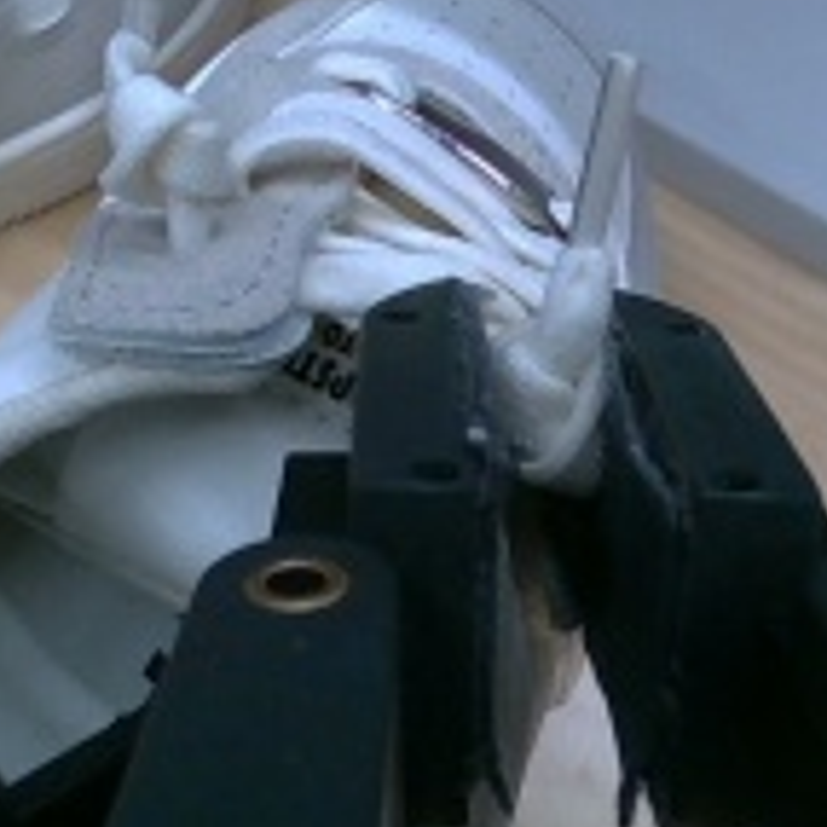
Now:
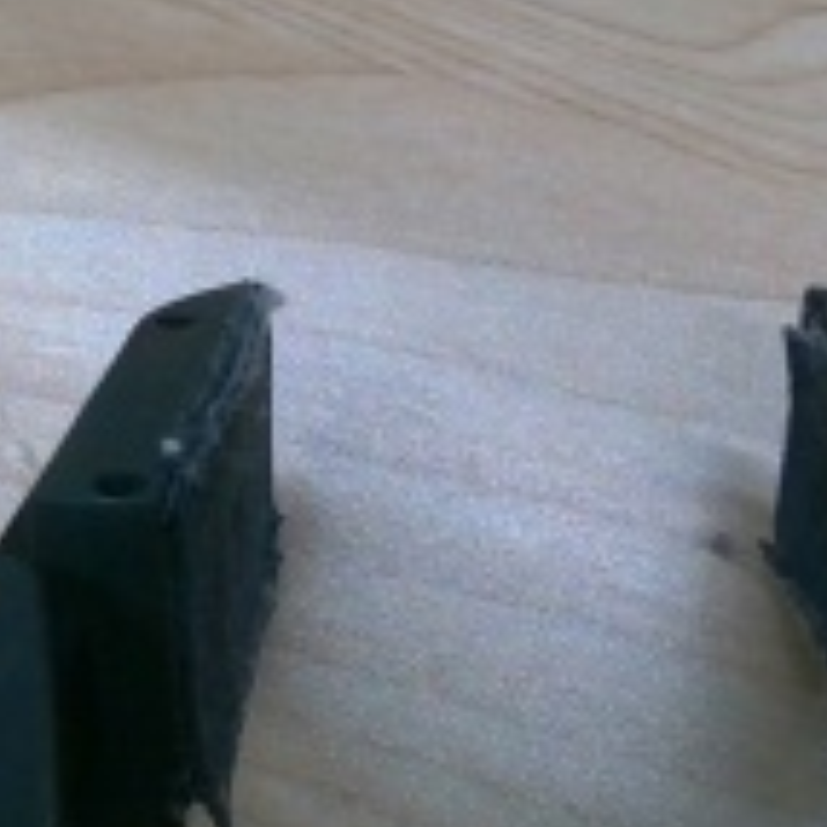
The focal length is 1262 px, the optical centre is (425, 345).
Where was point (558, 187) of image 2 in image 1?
out of view
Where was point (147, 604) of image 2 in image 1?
on the gripper
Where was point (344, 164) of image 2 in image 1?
out of view
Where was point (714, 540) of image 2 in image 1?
out of view
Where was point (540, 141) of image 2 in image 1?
out of view
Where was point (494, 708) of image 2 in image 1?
out of view
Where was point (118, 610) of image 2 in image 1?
on the gripper
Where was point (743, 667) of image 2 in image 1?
out of view
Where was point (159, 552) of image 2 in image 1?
on the gripper
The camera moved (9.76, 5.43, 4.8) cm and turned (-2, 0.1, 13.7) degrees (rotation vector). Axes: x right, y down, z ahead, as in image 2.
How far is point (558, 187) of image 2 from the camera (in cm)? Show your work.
Same point in image 1: out of view, so can't triangulate
Depth ≈ 12.7 cm
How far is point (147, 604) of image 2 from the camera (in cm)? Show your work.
Same point in image 1: it moves with the camera, so can't triangulate
Depth ≈ 7.0 cm
